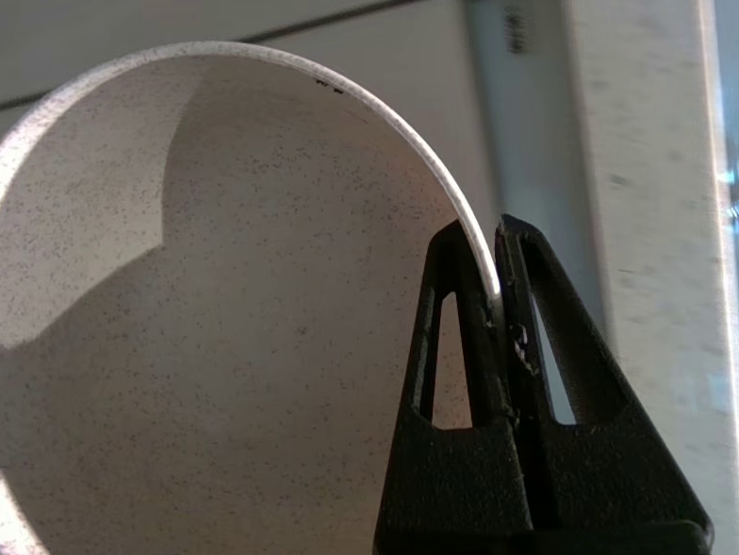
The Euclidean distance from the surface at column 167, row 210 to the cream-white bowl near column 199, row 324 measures 3 cm.
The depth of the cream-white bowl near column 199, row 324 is 19 cm.
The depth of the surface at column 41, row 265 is 18 cm.
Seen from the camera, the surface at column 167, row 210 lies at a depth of 18 cm.
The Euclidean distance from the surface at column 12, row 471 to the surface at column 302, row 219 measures 10 cm.
